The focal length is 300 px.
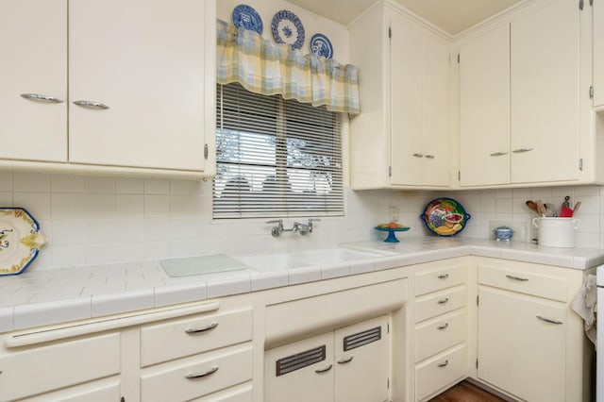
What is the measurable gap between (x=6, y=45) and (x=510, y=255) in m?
2.51

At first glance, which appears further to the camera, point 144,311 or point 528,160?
point 528,160

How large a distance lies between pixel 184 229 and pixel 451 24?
2.34 m

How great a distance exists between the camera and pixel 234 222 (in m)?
1.75

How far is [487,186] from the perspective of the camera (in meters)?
2.16

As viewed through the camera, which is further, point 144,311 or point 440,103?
point 440,103

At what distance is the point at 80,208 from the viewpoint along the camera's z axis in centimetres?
138

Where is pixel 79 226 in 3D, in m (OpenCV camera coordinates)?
(-1.03, 0.12, 1.37)

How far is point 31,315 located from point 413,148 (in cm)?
212

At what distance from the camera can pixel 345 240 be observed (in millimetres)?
2178

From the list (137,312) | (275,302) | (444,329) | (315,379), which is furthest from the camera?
(444,329)

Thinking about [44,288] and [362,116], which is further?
[362,116]

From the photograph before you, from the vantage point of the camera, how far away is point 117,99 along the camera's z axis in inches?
45.2

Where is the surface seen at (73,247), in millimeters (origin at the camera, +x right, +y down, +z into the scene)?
(-1043, 213, 1354)

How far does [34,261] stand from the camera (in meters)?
1.28

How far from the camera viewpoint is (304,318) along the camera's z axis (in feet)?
4.23

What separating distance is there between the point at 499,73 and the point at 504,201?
0.96 meters

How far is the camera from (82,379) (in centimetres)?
88

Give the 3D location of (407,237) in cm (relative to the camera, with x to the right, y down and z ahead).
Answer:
(87, 30, 247)

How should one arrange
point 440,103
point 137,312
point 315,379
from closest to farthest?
point 137,312
point 315,379
point 440,103

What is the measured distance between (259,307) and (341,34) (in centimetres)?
200

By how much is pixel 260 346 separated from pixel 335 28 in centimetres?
213

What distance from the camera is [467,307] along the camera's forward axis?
197cm
